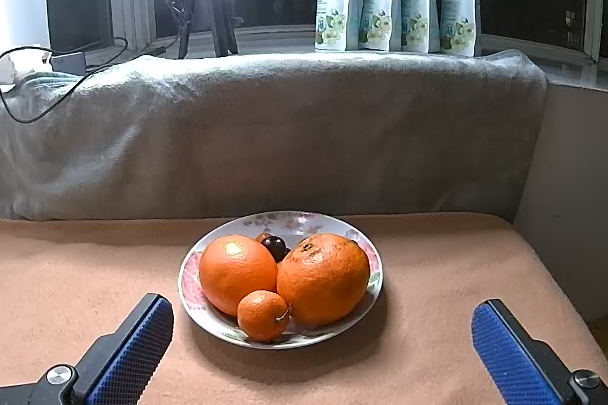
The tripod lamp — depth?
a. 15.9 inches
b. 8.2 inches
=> a.
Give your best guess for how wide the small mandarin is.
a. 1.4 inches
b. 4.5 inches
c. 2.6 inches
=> a.
